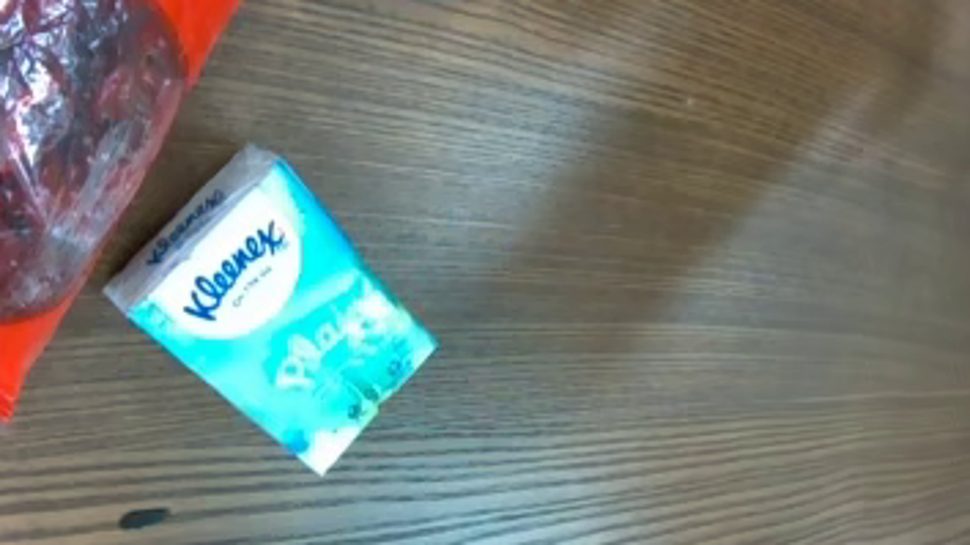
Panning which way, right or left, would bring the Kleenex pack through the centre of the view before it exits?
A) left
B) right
A) left
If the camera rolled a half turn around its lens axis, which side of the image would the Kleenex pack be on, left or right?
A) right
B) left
A) right
